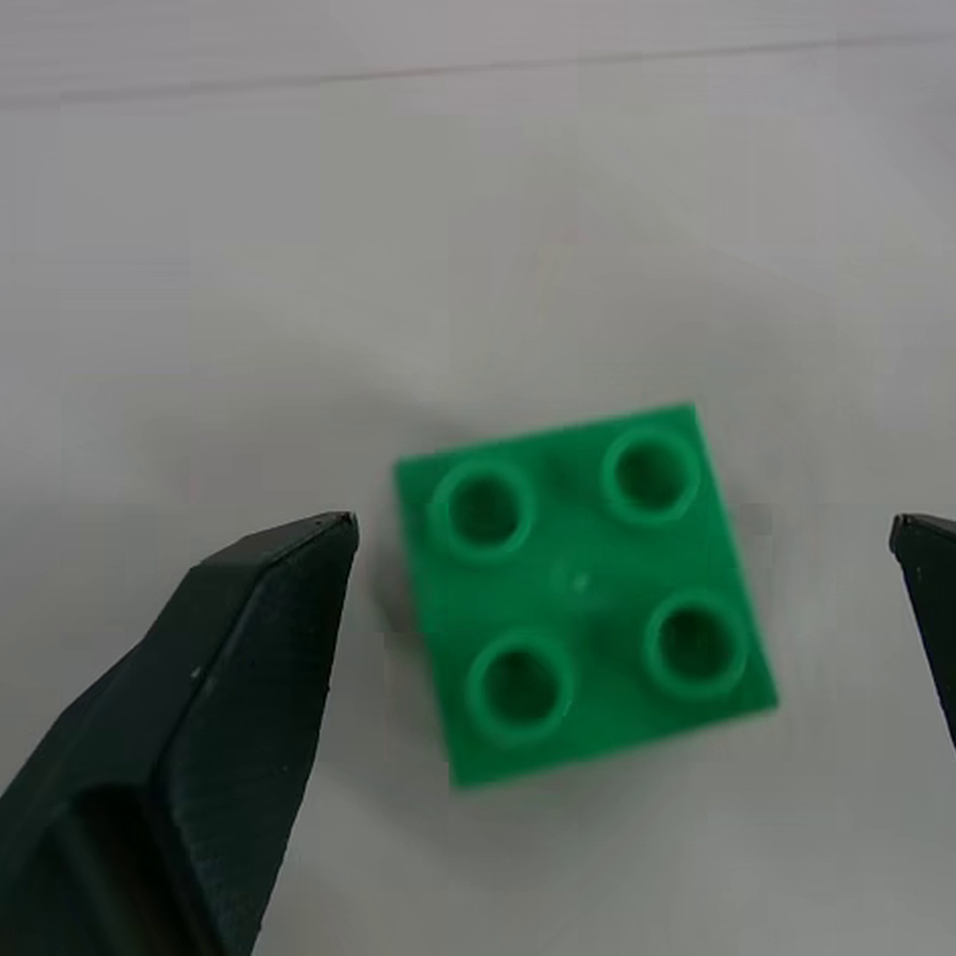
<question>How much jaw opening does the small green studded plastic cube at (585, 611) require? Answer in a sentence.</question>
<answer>For the small green studded plastic cube at (585, 611), the width is 3.6 centimeters.</answer>
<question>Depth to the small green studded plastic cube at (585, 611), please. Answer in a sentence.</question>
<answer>Seen from the camera, the small green studded plastic cube at (585, 611) lies at a depth of 8.7 centimeters.</answer>
